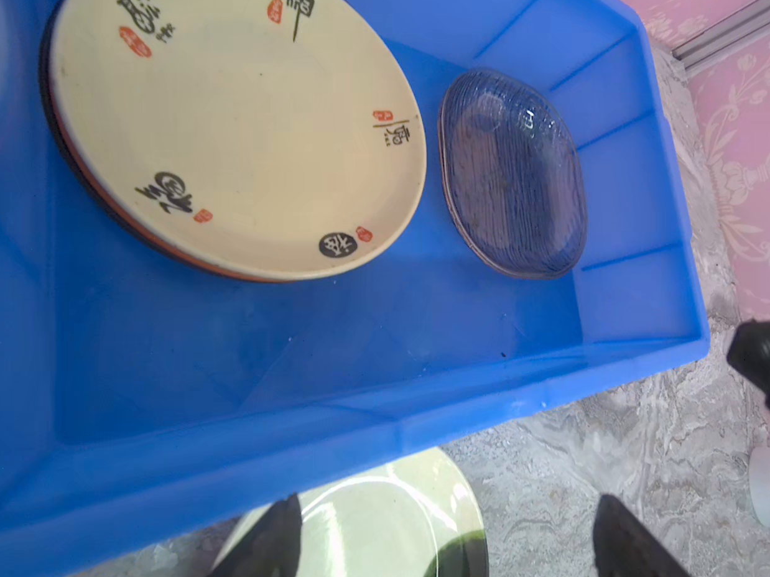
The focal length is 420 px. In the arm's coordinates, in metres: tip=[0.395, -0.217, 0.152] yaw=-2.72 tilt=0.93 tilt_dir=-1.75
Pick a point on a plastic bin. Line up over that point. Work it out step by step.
Plastic bin: at (101, 396)
Spot straight below the gripper: (270, 460)
Gap right in the image ~ -0.066 m
Gap up in the image ~ 0.026 m
Image right, in the arm's axes = (cos(yaw), sin(yaw)) = (cos(-2.72), sin(-2.72)) = (-0.912, -0.409)
Image up, in the arm's axes = (-sin(yaw), cos(yaw)) = (0.409, -0.912)
Move = gap right * image right + gap up * image up = -0.066 * (-0.912, -0.409) + 0.026 * (0.409, -0.912) = (0.071, 0.003) m
Goal = tip + move = (0.395, -0.217) + (0.071, 0.003) = (0.466, -0.214) m
Length of the move = sqrt(0.071**2 + 0.003**2) = 0.071 m
Already lined up (within 0.02 m)? 0.071 >= 0.02, so no
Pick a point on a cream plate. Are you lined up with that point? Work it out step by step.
Cream plate: at (234, 98)
Spot straight below the gripper: (270, 460)
Gap right in the image ~ -0.038 m
Gap up in the image ~ 0.151 m
Image right, in the arm's axes = (cos(yaw), sin(yaw)) = (cos(-2.72), sin(-2.72)) = (-0.912, -0.409)
Image up, in the arm's axes = (-sin(yaw), cos(yaw)) = (0.409, -0.912)
Move = gap right * image right + gap up * image up = -0.038 * (-0.912, -0.409) + 0.151 * (0.409, -0.912) = (0.096, -0.122) m
Goal = tip + move = (0.395, -0.217) + (0.096, -0.122) = (0.491, -0.339) m
Length of the move = sqrt(0.096**2 + (-0.122)**2) = 0.155 m
Lined up (within 0.02 m)? 0.155 >= 0.02, so no
